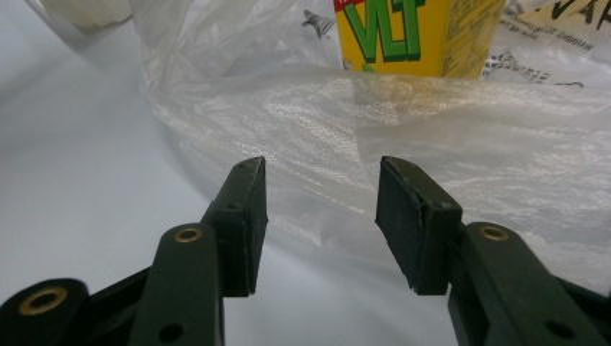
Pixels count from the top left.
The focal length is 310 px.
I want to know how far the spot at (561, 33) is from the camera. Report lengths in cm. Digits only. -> 17.7
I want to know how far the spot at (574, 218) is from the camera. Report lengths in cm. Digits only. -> 10.7
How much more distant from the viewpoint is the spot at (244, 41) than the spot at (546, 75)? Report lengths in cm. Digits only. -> 6.6
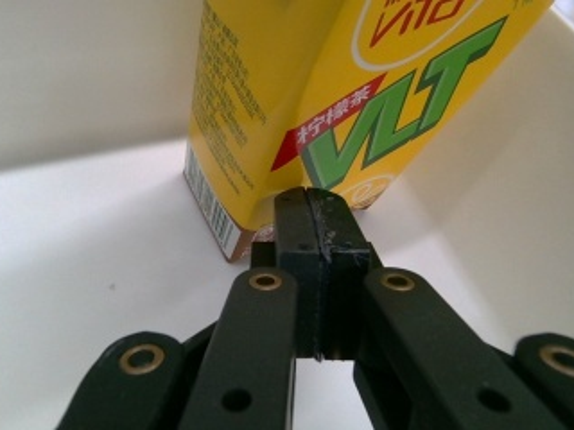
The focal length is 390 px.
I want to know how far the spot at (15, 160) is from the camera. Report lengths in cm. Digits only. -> 12.7
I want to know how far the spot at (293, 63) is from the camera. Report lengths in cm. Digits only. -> 6.9
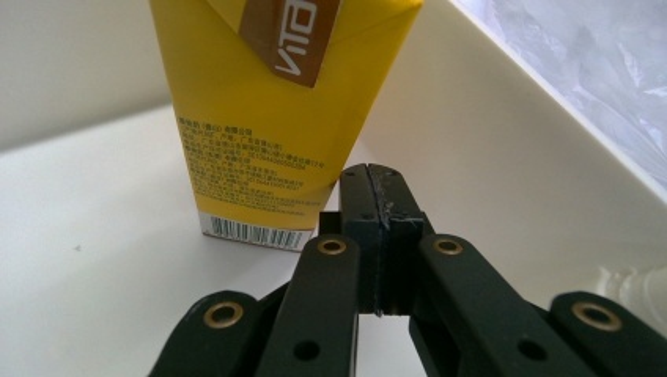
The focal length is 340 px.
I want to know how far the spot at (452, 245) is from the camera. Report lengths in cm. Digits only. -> 7.1
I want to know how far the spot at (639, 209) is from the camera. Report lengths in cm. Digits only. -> 8.7
